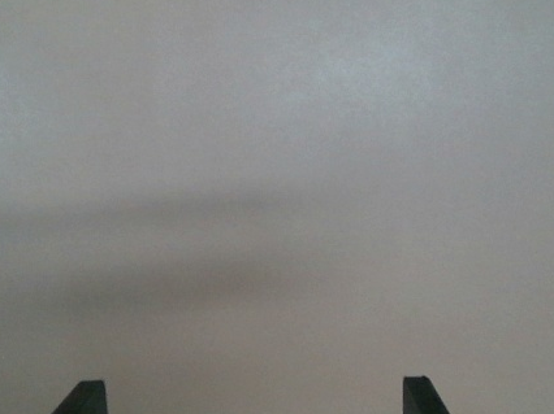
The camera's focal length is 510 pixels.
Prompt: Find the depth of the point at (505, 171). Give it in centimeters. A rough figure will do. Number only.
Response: 61

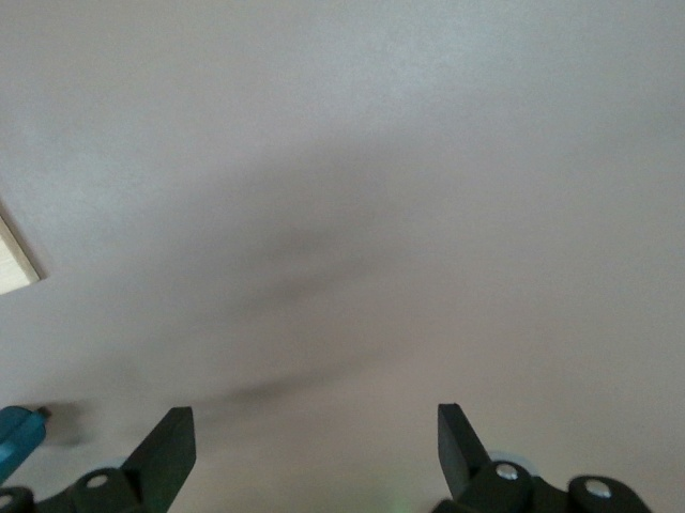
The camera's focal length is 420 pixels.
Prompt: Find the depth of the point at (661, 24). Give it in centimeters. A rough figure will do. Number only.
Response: 41

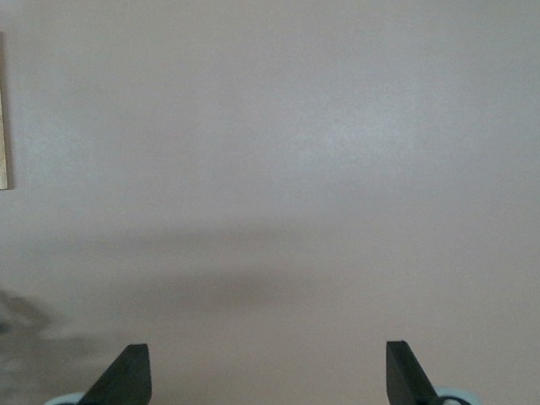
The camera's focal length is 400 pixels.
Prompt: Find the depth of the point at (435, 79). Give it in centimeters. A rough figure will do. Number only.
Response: 59

